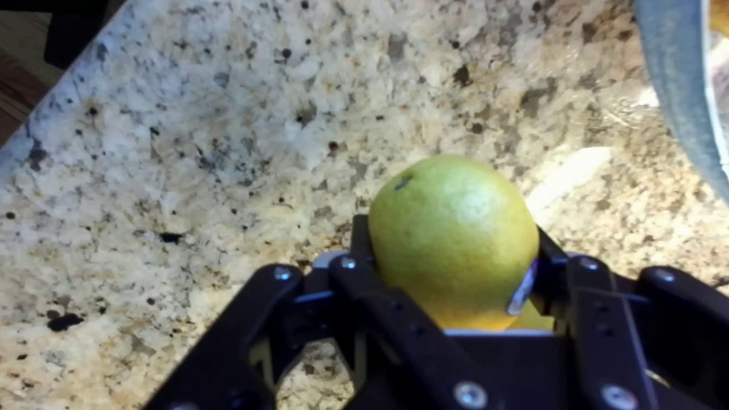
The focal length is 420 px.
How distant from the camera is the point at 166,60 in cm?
18.2

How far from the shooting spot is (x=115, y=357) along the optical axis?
23.4 cm

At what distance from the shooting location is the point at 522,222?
0.127 m

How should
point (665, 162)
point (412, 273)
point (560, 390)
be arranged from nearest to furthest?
1. point (560, 390)
2. point (412, 273)
3. point (665, 162)

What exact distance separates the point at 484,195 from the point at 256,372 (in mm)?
77

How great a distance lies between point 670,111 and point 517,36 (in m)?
0.089

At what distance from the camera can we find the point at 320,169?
0.210m

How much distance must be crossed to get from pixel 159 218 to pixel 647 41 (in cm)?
21.3

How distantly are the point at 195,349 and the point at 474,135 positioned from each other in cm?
17.0

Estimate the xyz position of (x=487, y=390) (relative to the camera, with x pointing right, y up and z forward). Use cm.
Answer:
(2.0, -3.1, 7.1)

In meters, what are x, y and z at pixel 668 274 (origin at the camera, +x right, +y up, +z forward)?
(0.085, -0.019, 0.118)

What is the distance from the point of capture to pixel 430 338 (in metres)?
0.086

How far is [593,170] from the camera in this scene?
23.7cm

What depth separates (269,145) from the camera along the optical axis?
0.201 meters

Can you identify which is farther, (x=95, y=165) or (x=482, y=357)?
(x=95, y=165)

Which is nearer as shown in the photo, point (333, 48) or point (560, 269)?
point (560, 269)

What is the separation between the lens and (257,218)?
214 millimetres

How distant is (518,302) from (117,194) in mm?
184

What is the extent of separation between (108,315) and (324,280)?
16.5 cm

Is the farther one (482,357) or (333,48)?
(333,48)

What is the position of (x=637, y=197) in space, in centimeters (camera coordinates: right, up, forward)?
(16.1, 0.5, 24.9)

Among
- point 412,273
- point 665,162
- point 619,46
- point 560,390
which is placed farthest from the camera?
point 665,162

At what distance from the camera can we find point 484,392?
0.071 meters
